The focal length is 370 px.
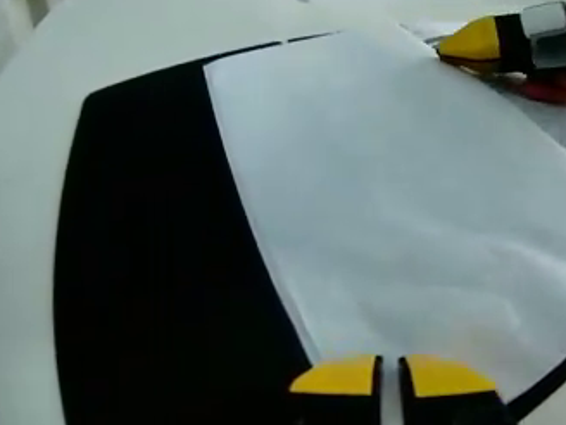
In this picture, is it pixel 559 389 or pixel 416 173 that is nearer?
pixel 559 389

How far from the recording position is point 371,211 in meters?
0.167

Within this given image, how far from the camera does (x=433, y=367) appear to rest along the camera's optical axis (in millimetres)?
94

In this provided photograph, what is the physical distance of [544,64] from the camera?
0.183m

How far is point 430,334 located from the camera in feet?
0.410

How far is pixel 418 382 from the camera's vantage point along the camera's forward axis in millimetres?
87

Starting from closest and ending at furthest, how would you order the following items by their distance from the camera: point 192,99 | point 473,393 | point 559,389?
point 473,393 → point 559,389 → point 192,99

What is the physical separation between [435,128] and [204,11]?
33.2cm

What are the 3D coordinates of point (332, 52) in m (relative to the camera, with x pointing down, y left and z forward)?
(-0.129, -0.035, 0.274)

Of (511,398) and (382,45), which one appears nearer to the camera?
(511,398)

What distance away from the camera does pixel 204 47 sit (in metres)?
0.311

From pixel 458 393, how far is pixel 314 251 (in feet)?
0.292

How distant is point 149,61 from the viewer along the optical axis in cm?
30.6

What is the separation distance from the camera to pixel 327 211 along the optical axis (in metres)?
0.170

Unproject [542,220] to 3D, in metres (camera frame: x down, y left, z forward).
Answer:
(0.006, -0.127, 0.147)

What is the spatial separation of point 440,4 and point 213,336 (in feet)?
1.506

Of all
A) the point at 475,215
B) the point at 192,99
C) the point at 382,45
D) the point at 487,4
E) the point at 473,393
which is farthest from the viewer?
the point at 487,4

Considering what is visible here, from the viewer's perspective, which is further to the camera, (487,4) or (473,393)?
(487,4)

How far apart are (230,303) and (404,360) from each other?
0.241 ft

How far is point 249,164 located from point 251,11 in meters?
0.267

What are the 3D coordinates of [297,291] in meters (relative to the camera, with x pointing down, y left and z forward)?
(0.031, -0.005, 0.145)

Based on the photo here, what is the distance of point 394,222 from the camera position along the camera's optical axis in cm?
16.1

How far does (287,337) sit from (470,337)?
7.0 cm
